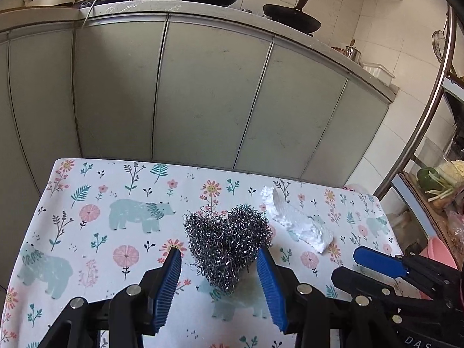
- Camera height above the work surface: 154 mm.
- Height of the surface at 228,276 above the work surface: 36 mm.
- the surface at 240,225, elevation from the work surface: 39 mm.
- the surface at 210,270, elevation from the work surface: 35 mm.
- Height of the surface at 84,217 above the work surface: 0 mm.
